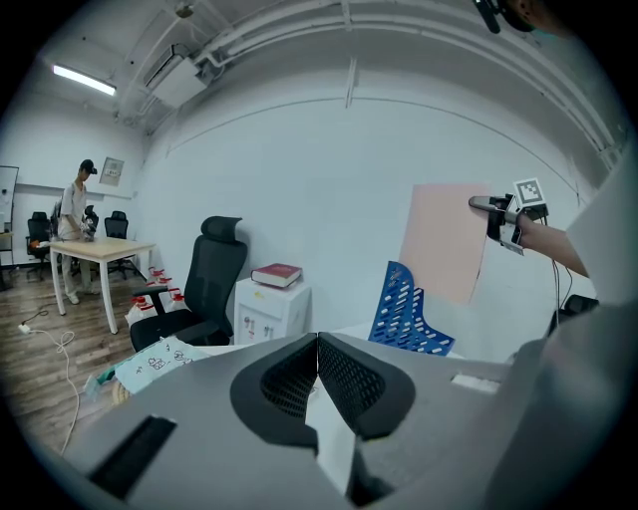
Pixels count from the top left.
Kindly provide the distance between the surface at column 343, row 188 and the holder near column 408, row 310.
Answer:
Somewhere around 70.0 centimeters.
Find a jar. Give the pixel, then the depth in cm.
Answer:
I don't see a jar.
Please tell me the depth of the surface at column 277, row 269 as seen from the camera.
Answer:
I'd say 77.1 centimeters.
